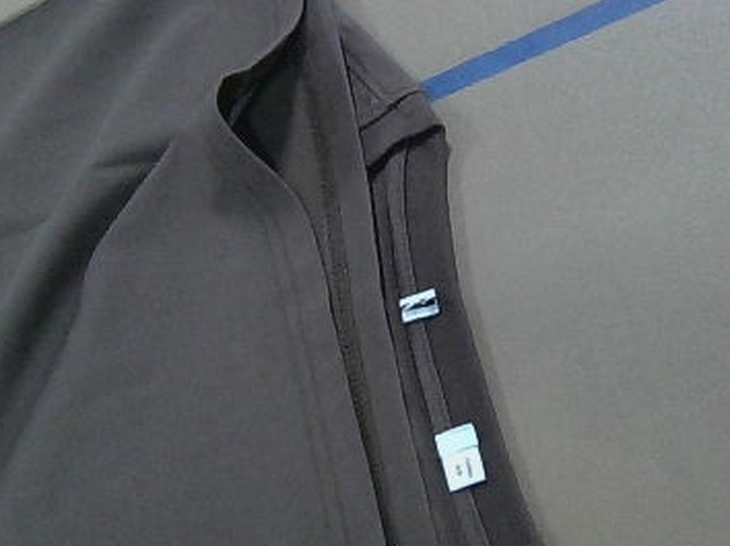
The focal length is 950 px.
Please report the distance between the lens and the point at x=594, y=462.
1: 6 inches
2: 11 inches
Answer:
2
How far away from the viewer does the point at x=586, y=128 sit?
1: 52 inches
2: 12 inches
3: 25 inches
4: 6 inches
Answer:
2
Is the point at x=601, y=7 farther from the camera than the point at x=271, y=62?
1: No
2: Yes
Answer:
1
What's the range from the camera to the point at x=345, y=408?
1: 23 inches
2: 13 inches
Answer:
2
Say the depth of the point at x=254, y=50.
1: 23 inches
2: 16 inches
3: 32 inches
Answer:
2
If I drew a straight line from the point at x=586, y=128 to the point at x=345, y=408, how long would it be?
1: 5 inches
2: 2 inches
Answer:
1
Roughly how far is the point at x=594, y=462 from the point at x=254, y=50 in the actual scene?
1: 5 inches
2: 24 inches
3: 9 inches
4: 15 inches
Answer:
3
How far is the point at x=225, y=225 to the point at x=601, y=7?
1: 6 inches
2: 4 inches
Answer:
1
